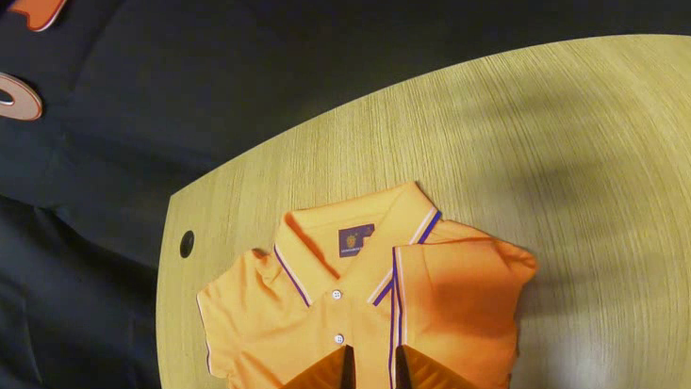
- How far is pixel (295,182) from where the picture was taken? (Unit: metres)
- The camera is separated from pixel (295,182) by 0.364m.
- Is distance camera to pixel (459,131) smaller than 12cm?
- No.
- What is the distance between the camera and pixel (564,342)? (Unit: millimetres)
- In camera coordinates, pixel (564,342) has a depth of 143mm.
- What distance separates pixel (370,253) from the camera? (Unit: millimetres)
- The depth of pixel (370,253) is 255mm.
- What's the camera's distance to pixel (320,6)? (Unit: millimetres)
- Pixel (320,6) has a depth from the camera of 214mm.
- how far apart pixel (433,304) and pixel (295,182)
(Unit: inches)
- As the crow flies, pixel (433,304) to pixel (295,182) is 9.1in.
